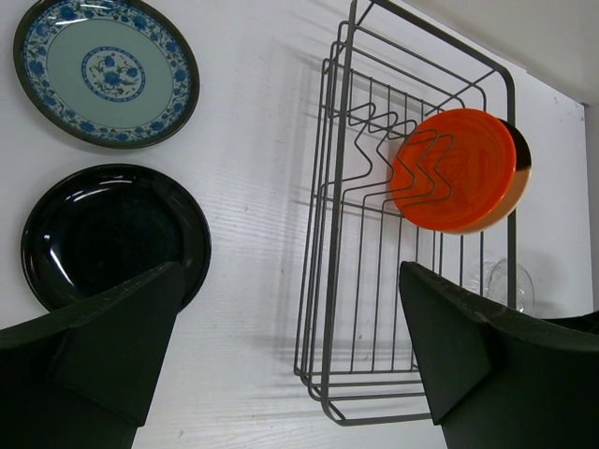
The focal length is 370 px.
(1) To reach the black plate at (114,234), which vertical direction in the picture must the teal plate at (106,72) travel?
Solution: down
(2) Would you say the claw sits to the left of the teal plate at (106,72)?
Solution: no
(3) In the photo, does the black plate at (114,234) sit to the right or to the left of the fingertips?
Solution: left
